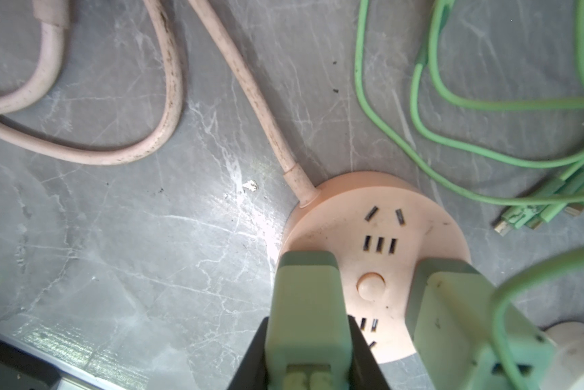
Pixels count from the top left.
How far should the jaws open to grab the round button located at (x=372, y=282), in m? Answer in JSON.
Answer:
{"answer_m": 0.013}
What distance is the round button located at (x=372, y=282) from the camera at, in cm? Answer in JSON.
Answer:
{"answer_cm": 10.9}
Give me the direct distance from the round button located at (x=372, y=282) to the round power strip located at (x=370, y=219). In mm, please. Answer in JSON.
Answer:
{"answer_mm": 28}
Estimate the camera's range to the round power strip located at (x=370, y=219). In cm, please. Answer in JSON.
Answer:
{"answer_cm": 10.6}
